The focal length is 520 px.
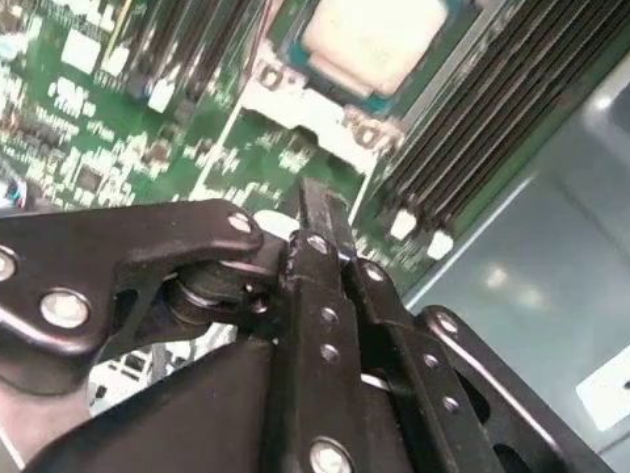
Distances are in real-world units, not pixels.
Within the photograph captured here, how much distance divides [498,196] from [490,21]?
78 mm

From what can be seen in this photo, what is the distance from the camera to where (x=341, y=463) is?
0.063 m

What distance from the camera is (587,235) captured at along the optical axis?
19.0 centimetres

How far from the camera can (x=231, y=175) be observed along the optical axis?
0.784 ft

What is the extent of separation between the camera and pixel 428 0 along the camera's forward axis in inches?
7.65

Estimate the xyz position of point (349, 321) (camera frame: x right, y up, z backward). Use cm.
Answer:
(0.6, -1.5, -9.5)

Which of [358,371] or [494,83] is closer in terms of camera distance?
[358,371]

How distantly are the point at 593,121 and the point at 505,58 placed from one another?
1.74 inches

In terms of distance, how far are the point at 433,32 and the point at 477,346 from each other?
0.131 m

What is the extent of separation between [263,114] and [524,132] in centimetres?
11.2

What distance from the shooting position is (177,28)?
0.201 metres

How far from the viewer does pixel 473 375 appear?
10.9cm

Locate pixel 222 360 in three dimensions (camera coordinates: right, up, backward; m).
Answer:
(-0.014, -0.019, -0.078)

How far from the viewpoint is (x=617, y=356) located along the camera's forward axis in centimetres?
15.8

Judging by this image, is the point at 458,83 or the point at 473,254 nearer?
the point at 458,83

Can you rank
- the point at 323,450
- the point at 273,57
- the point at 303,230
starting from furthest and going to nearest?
1. the point at 273,57
2. the point at 303,230
3. the point at 323,450

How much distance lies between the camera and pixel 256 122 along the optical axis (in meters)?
0.226

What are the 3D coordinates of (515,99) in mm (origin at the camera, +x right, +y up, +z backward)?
(82, 56, -219)

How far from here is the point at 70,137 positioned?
0.746 ft

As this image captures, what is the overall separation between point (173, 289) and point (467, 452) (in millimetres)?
62

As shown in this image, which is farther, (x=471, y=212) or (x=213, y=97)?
(x=471, y=212)

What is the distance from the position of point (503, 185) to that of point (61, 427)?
0.721ft

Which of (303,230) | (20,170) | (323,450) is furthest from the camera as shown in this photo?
(20,170)
